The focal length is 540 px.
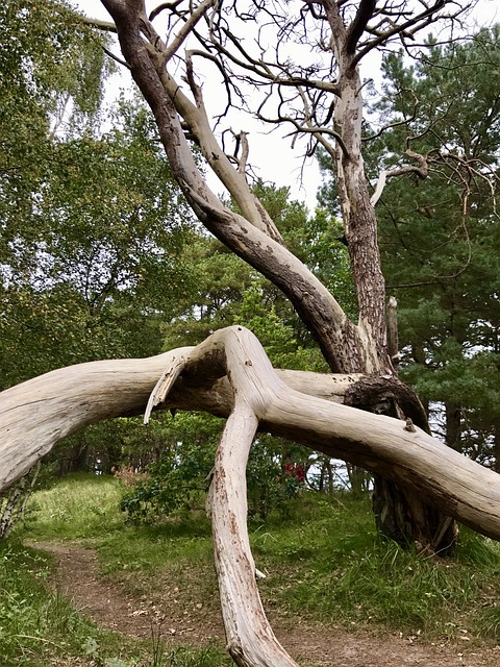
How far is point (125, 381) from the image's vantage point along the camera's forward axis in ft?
12.2

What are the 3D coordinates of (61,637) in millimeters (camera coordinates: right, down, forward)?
(-1209, 1953, 3465)

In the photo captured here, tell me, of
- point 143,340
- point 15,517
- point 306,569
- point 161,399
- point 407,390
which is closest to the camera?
point 161,399

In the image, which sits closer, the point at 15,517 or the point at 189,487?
the point at 15,517

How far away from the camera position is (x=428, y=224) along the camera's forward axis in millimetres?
9219

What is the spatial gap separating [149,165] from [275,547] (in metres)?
6.99

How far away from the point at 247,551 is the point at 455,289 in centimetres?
825

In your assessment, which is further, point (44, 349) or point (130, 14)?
point (44, 349)

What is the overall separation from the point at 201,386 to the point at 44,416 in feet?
4.25

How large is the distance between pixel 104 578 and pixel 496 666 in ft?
14.2

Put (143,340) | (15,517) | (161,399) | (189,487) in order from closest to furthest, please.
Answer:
(161,399) < (15,517) < (189,487) < (143,340)

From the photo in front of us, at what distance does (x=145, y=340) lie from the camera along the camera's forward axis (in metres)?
15.0

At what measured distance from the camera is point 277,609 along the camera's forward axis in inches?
181

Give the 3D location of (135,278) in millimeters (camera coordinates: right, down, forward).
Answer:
(-2099, -1006, 9914)

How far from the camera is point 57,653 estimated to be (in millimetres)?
3223

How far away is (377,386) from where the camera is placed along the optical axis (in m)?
4.46

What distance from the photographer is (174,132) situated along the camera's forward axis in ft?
16.9

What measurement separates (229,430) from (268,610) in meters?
2.49

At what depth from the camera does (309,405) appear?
11.1 feet

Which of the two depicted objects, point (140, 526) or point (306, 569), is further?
point (140, 526)

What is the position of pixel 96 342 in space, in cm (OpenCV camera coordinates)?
(-194, 11, 681)

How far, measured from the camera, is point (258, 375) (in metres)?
3.38

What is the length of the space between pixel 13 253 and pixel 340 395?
508 centimetres
